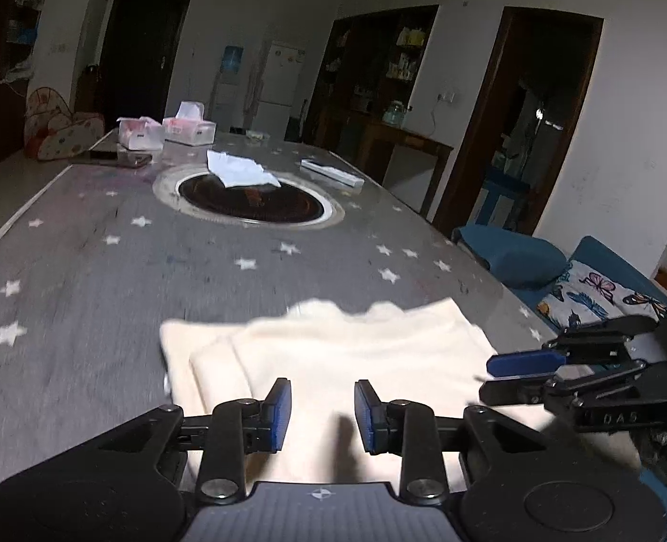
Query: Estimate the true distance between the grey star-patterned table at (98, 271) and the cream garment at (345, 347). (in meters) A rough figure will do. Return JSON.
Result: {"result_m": 0.23}
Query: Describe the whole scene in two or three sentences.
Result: A black gripper with blue pads faces a cream cloth item lying on a long grey table printed with white stars. Farther along the table are a round dark inset panel with a white tissue on it, tissue packs and a phone. Behind it is a room with dark wooden doorways, a shelf unit, a white fridge and a blue sofa with a butterfly-patterned cushion.
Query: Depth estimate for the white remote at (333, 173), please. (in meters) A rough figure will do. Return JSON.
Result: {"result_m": 0.78}
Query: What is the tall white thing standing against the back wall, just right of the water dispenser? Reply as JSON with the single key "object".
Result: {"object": "refrigerator"}
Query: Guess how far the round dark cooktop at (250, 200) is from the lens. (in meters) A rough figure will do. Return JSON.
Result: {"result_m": 0.53}
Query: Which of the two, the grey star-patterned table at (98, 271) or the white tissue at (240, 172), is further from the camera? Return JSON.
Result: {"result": "white tissue"}
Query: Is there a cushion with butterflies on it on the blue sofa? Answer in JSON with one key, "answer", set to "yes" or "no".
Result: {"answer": "yes"}
